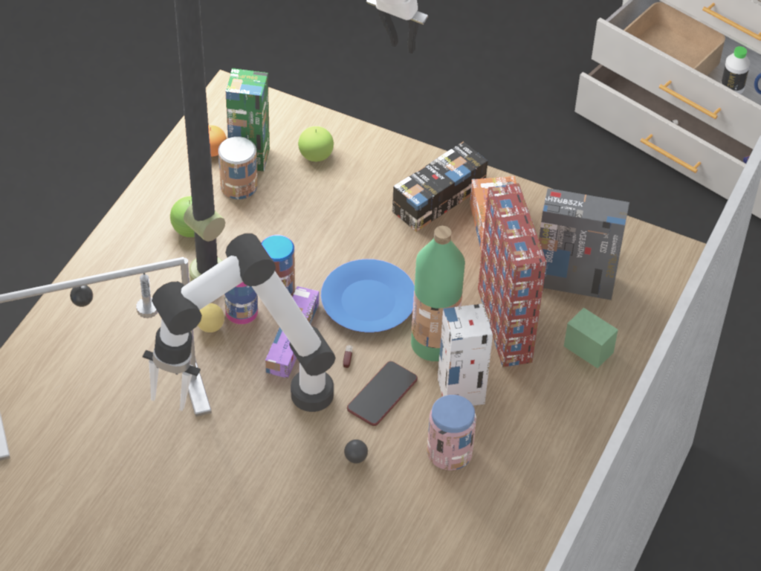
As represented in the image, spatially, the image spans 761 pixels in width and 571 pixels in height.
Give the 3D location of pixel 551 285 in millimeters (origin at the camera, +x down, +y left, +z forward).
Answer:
(-1, -329, 3665)

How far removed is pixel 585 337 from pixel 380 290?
41.1 cm

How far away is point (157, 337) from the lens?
314.5 centimetres

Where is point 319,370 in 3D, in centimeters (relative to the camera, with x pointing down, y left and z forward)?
(15.1, 10.8, 338.9)

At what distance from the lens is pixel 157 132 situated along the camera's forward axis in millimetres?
4831

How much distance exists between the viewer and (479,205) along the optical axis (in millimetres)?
3718

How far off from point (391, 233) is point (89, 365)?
65.5cm

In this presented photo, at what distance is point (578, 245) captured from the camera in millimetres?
3566

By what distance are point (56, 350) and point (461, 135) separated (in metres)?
1.616

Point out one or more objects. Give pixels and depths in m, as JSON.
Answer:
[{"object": "ball", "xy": [82, 296], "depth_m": 3.218}, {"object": "block", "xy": [590, 337], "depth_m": 3.512}]

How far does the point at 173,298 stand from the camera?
307.5cm

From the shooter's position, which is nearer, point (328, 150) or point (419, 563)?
point (419, 563)

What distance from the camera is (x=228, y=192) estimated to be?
379.2 cm

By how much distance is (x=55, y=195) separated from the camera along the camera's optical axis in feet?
15.354

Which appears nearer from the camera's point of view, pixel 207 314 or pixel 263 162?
pixel 207 314

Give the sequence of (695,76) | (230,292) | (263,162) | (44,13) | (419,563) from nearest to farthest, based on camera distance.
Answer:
(419,563), (230,292), (263,162), (695,76), (44,13)

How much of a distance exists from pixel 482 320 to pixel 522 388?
0.222 meters

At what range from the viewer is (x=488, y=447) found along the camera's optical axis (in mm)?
3429
